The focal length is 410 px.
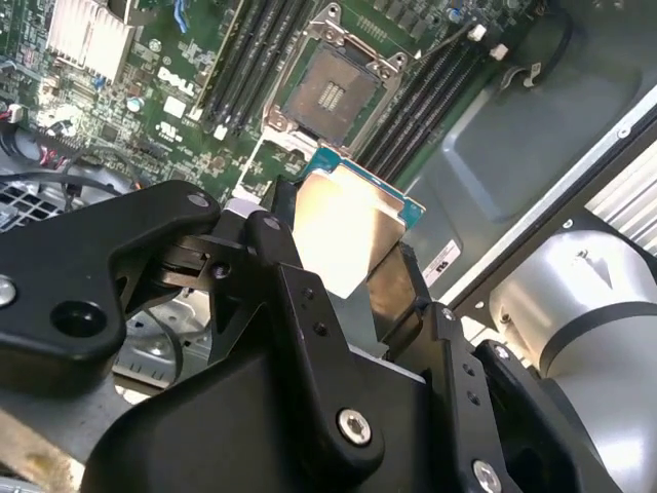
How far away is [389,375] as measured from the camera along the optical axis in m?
0.090

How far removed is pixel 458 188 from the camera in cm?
26.9

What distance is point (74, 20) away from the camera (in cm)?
26.0

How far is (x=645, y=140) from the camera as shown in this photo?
167mm

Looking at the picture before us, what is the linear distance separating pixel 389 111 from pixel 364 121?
0.78 inches

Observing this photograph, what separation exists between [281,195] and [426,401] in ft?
0.262

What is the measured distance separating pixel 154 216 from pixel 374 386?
2.39 inches

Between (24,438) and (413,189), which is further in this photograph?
(413,189)

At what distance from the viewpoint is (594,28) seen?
0.715ft

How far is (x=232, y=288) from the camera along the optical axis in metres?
0.108

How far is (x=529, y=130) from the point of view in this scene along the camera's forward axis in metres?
0.233

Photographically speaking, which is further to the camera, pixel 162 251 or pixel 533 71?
pixel 533 71

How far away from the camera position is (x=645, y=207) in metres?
0.380

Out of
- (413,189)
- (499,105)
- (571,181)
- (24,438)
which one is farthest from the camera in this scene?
(413,189)

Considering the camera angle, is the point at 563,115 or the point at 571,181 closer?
the point at 571,181

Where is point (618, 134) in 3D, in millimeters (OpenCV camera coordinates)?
(120, -46, 166)

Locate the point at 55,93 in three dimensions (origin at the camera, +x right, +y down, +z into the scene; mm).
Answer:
(-201, -113, 297)

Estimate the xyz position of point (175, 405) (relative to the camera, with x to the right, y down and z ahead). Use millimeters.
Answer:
(-23, 24, 61)

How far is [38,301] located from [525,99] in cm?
27.4

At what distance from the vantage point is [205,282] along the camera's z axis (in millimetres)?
109

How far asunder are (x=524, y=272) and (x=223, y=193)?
288 millimetres

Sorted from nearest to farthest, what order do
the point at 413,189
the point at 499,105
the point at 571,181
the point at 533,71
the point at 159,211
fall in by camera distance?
1. the point at 159,211
2. the point at 571,181
3. the point at 533,71
4. the point at 499,105
5. the point at 413,189
